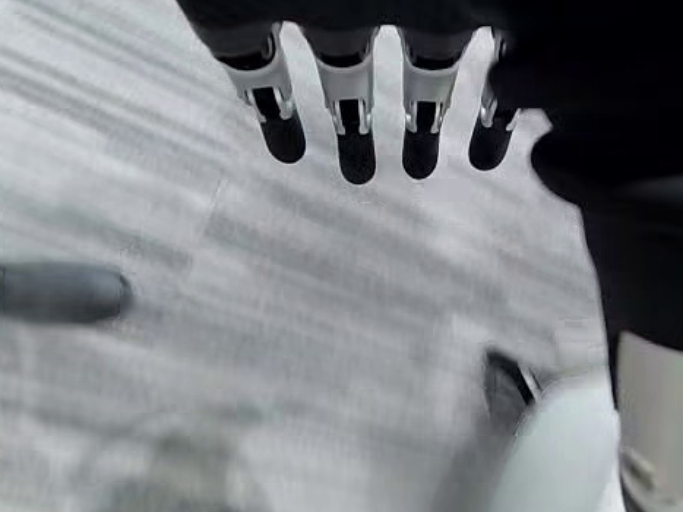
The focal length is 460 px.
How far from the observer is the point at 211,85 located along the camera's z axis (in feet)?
1.93

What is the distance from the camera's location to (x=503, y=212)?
717 mm

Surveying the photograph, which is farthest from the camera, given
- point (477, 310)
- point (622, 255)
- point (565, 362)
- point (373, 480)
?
point (477, 310)

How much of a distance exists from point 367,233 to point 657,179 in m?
0.58

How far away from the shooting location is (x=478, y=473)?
2.055 ft

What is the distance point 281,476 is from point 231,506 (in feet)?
0.19

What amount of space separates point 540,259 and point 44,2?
2.455 feet

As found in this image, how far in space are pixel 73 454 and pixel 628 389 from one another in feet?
1.81

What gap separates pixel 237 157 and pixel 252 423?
320 millimetres

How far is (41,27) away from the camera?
1.785ft

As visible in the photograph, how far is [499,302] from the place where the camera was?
0.69 meters

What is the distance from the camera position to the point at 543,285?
72.4 cm

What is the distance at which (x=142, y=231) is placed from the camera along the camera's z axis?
53.9 centimetres

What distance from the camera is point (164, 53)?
0.58m

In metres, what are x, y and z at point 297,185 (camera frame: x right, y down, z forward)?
(-0.056, -0.093, 0.606)

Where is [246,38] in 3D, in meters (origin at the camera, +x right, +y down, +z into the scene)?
(-0.020, -0.047, 0.102)

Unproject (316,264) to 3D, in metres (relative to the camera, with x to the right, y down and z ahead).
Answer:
(-0.031, 0.010, 0.599)

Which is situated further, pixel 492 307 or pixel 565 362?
pixel 492 307

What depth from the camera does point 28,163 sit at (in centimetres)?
51.5

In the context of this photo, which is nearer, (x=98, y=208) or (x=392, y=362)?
(x=98, y=208)

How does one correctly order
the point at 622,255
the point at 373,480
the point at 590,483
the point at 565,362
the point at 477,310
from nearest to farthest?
the point at 622,255
the point at 590,483
the point at 565,362
the point at 373,480
the point at 477,310

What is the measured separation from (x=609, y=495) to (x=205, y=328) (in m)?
0.43

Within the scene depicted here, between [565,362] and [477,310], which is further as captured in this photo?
[477,310]
